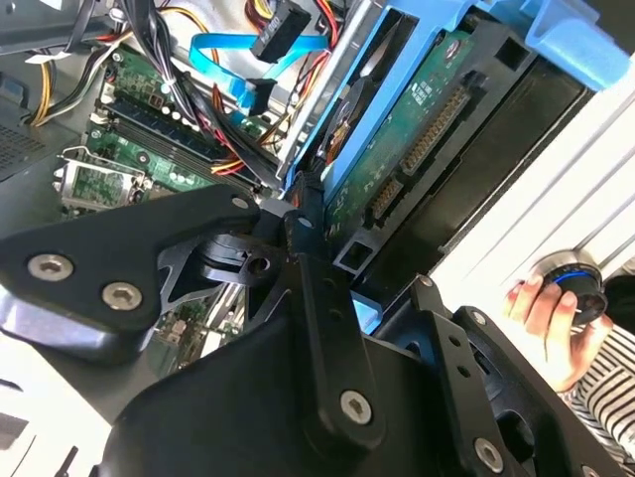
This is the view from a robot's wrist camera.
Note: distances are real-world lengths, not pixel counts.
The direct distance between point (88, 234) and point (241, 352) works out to 3.7 centimetres.
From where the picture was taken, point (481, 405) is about 7.6 centimetres away.
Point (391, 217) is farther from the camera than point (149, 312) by 5.2 centimetres.
